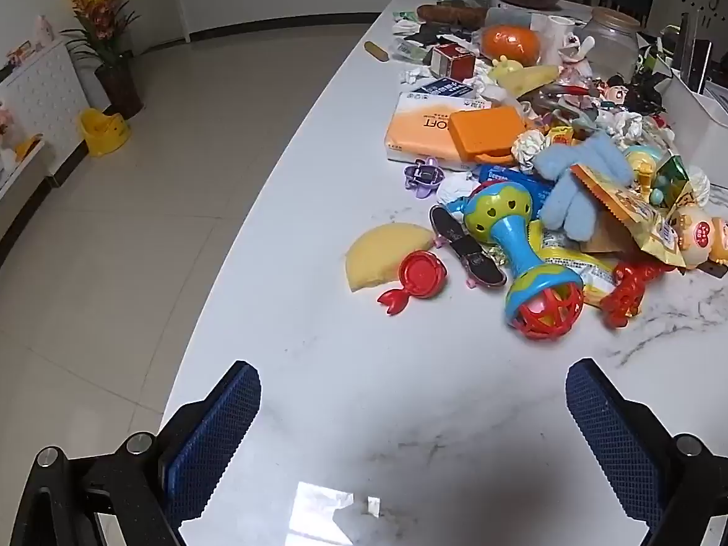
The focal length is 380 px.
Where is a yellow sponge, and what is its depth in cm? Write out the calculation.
Location: (375, 257)
Edges: (345, 264), (433, 239)
Apparent size = √((433 − 345)² + (264 − 239)²) = 91 px
Physical size ≈ 8.1 cm
Distance from the camera = focal length × physical size ÷ apparent size = 380 × 8.1 ÷ 91 = 33.8 cm
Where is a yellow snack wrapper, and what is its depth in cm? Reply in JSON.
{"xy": [654, 234], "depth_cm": 27.1}
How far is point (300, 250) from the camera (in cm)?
35.3
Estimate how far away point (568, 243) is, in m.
0.33
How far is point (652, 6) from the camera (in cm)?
250.8
